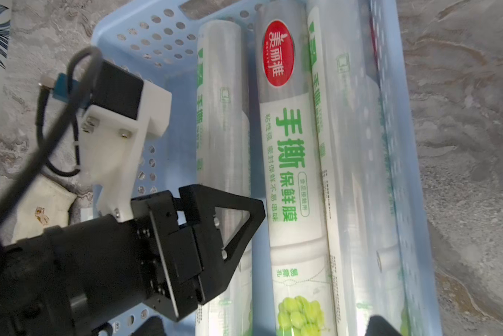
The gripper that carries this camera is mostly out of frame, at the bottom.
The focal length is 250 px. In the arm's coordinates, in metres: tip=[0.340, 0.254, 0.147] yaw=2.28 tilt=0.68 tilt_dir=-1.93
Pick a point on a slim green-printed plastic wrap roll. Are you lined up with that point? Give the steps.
Slim green-printed plastic wrap roll: at (220, 126)
Spot straight below the gripper: (318, 281)
Offset right in the image ≈ -0.075 m
Offset up in the image ≈ 0.113 m
Image right, in the arm's axes = (cos(yaw), sin(yaw)) = (cos(2.28), sin(2.28)) = (-0.651, 0.759)
Image up, in the arm's axes = (-sin(yaw), cos(yaw)) = (-0.759, -0.651)
Move = offset right × image right + offset up × image up = -0.075 × (-0.651, 0.759) + 0.113 × (-0.759, -0.651) = (-0.037, -0.130) m
New position = tip + move = (0.340, 0.254) + (-0.037, -0.130) = (0.303, 0.124) m
Length of the move = √((-0.037)² + (-0.130)²) = 0.135 m
Lined up (within 0.02 m)? 0.135 ≥ 0.02, so no
